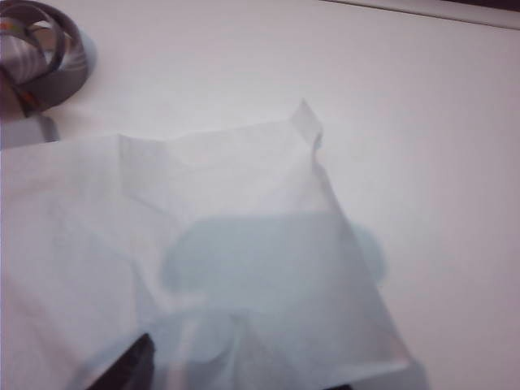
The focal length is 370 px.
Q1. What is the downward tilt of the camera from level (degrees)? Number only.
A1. 68

